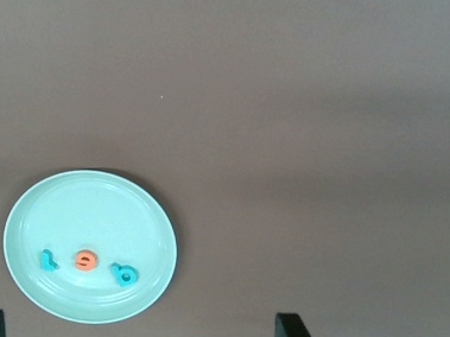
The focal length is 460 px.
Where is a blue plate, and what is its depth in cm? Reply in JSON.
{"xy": [78, 210], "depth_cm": 53.2}
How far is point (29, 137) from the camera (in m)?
0.511
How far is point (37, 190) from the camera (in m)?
0.508
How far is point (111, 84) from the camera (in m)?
0.490
